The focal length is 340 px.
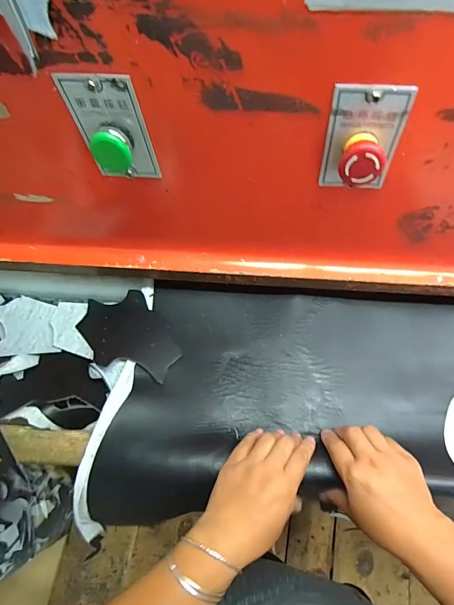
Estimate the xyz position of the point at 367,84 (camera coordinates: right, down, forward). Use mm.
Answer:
(104, -155, 266)

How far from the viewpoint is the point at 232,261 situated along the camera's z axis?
463 mm

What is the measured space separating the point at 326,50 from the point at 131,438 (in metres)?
0.40

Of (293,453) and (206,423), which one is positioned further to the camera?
(206,423)

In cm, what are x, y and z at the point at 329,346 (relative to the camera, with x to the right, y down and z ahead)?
(13.8, 6.2, 44.5)

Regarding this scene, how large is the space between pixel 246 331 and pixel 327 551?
1008 mm

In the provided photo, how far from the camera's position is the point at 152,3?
9.92 inches

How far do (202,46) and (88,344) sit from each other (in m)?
0.37

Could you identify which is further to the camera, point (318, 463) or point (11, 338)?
point (11, 338)

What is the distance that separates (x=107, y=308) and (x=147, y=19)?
1.095 ft

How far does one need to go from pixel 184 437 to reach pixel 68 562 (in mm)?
1066

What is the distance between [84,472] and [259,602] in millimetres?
318

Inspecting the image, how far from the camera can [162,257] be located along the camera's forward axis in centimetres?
47.6

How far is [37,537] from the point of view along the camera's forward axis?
0.99m

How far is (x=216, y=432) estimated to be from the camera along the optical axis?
0.40 meters

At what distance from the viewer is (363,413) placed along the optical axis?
0.40 meters

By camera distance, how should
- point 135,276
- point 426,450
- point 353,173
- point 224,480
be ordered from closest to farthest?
point 353,173 < point 224,480 < point 426,450 < point 135,276

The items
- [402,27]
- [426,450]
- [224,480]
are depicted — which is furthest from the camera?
[426,450]

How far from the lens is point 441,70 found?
0.25 m

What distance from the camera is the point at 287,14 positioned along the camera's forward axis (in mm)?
244

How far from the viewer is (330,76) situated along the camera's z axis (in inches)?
10.58

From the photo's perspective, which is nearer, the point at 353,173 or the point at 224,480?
the point at 353,173

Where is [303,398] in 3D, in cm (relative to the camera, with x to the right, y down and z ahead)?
(9.8, 12.4, 41.7)
